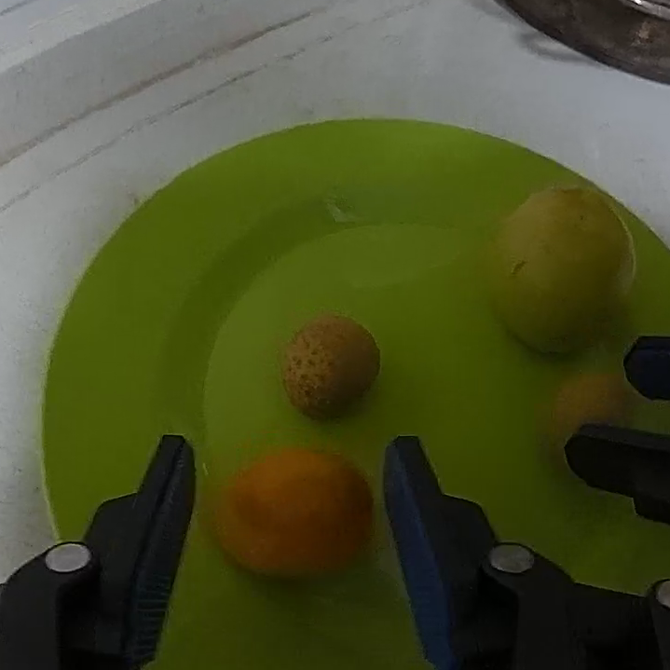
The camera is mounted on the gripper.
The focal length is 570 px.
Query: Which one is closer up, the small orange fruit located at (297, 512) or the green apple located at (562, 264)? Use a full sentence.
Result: Comparing the small orange fruit located at (297, 512) with the green apple located at (562, 264), the nearer to the camera is the small orange fruit.
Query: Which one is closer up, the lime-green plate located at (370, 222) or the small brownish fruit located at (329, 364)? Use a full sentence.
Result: Comparing the lime-green plate located at (370, 222) with the small brownish fruit located at (329, 364), the nearer to the camera is the small brownish fruit.
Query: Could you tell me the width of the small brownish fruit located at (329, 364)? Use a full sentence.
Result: In reality, the small brownish fruit located at (329, 364) is 2.5 centimeters wide.
